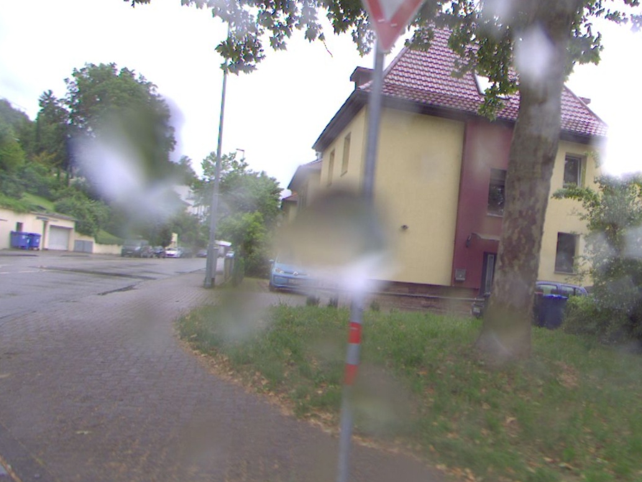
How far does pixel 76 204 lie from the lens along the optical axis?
216 ft

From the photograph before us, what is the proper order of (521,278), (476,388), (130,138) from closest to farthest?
1. (476,388)
2. (521,278)
3. (130,138)

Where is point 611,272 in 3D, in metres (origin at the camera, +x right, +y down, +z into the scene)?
(5.87, 0.60, 11.64)

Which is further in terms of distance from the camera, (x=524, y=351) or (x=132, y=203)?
(x=132, y=203)

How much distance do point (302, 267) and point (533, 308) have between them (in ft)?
50.1

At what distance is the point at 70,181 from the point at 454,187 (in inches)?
2733

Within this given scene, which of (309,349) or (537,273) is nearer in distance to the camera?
(537,273)

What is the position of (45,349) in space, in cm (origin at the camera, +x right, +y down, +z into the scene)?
(-319, 124, 786)

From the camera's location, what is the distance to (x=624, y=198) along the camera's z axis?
11.8 metres

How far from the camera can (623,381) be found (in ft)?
23.1

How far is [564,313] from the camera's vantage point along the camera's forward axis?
1503cm

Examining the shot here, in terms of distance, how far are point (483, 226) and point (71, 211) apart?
175 ft

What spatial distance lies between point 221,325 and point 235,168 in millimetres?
30149

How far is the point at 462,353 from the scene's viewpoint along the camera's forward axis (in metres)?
7.35

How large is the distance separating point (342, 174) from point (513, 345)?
18.5 metres

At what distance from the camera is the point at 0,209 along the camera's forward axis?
166 feet

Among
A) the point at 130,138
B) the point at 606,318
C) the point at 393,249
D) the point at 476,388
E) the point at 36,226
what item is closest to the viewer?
the point at 476,388

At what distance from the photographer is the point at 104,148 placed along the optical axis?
3208 inches

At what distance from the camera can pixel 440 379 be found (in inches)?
253

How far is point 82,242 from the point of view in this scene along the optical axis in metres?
66.1

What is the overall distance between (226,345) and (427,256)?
573 inches

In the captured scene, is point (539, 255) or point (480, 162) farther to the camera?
point (480, 162)

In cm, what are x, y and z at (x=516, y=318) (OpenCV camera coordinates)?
(237, 89, 714)
